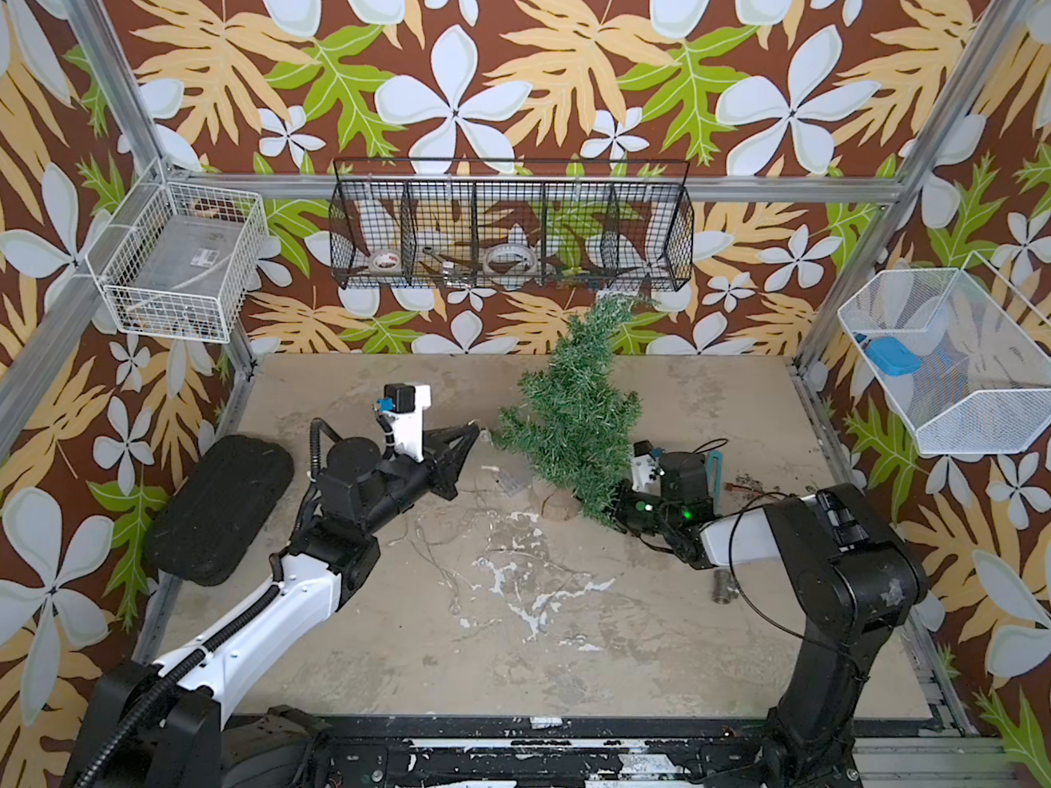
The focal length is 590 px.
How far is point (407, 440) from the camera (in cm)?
69.7
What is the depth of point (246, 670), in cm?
47.5
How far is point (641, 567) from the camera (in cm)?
94.5
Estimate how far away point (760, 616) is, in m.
0.534
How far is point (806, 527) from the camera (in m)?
0.554
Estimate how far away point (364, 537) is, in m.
0.636
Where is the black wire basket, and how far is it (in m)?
(435, 224), 1.018 m
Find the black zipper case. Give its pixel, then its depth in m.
(219, 475), 0.978 m
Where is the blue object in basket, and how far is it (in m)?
(885, 351), 0.879 m
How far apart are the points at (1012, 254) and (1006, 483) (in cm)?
30.0
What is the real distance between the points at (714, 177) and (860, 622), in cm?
72.0
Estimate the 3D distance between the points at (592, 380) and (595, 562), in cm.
37.5
